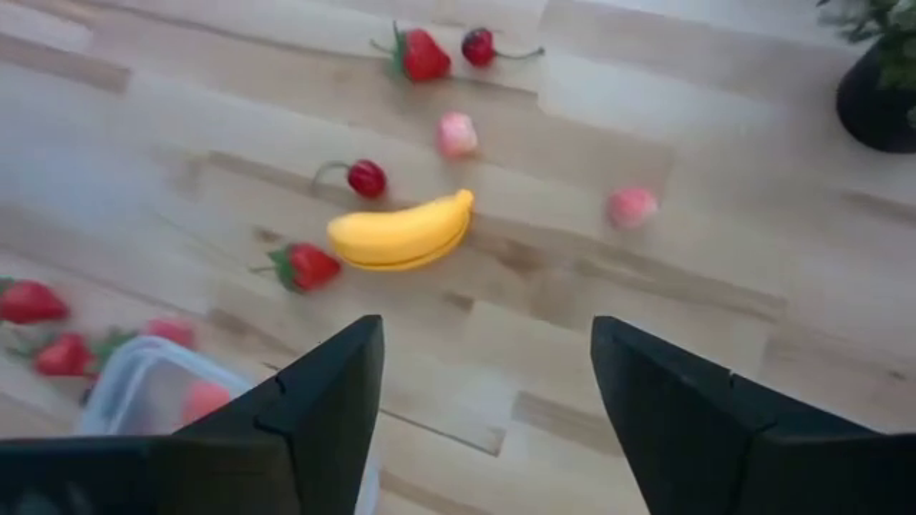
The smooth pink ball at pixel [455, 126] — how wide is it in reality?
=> 24 mm
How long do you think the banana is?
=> 87 mm
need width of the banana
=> 36 mm
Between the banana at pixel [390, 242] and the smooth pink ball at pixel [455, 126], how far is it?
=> 85 mm
